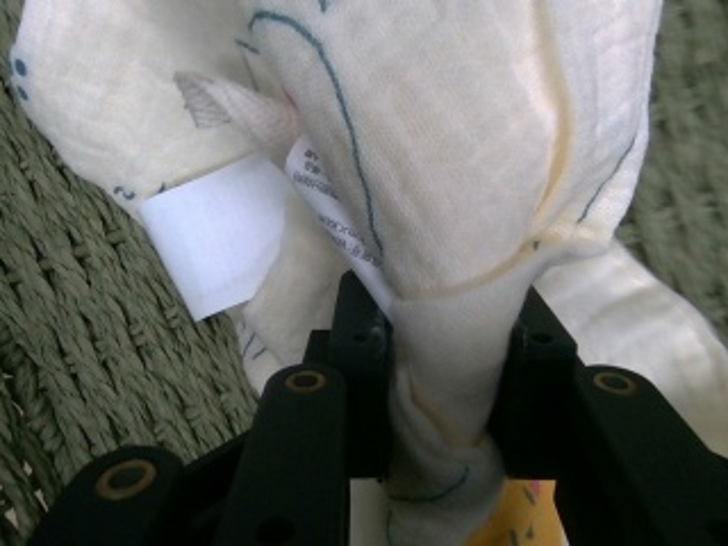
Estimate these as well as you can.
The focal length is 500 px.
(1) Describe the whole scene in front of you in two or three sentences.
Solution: Your two black jaws are closed around a bunched part of a soft, pale cloth with blue line markings and a patch of yellow near the bottom. White tags stick out from its folds, one of them with small printed text. Behind it is a grey-green surface with a woven, braided texture.
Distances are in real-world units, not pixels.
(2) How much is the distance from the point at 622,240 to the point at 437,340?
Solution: 76 millimeters
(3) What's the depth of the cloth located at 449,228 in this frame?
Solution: 72 millimeters
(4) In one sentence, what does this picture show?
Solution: A black gripper is pinching a cream-coloured printed cloth with white tags, above a greenish woven surface.
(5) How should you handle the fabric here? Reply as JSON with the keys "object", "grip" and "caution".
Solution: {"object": "thin, soft printed cloth", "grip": "pinch a gathered fold firmly between both jaws", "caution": "move slowly and avoid snagging the cloth or pulling on its sewn-in tags"}
